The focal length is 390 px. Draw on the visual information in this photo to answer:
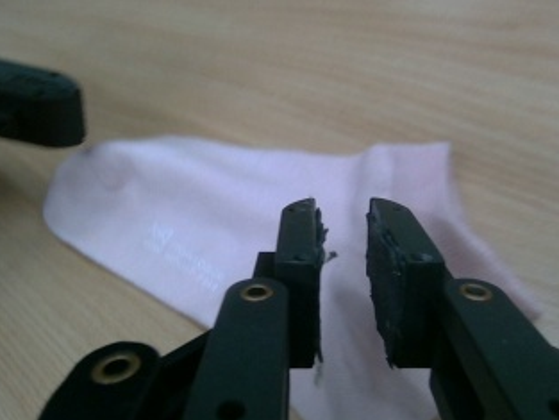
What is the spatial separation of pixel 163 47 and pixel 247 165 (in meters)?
0.127

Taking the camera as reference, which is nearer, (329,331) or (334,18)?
(329,331)

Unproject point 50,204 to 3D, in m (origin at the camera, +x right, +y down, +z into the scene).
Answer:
(-0.109, -0.003, 0.194)

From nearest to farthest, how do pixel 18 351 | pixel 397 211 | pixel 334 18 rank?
pixel 397 211 → pixel 18 351 → pixel 334 18

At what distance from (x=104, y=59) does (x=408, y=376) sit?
25.7 centimetres

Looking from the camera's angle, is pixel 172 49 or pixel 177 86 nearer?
pixel 177 86

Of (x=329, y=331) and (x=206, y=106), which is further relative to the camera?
(x=206, y=106)

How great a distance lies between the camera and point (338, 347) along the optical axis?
0.369ft

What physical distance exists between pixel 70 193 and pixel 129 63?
0.098 m

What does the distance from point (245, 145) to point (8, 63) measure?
0.096 metres

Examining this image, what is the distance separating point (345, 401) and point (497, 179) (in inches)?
3.43

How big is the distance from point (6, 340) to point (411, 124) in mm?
179

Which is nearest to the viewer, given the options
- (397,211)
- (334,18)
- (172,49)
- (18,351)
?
(397,211)

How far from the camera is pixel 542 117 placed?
0.134m

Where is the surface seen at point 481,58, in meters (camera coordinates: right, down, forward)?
(0.086, -0.065, 0.158)

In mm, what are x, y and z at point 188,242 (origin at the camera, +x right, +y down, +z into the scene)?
(-35, 12, 153)

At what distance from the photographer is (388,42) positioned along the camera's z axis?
18.2 centimetres

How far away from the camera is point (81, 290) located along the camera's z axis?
159 millimetres

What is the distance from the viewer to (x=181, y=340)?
13.2 cm

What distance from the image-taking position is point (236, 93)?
196 mm

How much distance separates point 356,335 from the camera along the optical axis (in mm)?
111

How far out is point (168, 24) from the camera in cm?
25.8

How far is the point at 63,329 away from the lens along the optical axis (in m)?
0.152
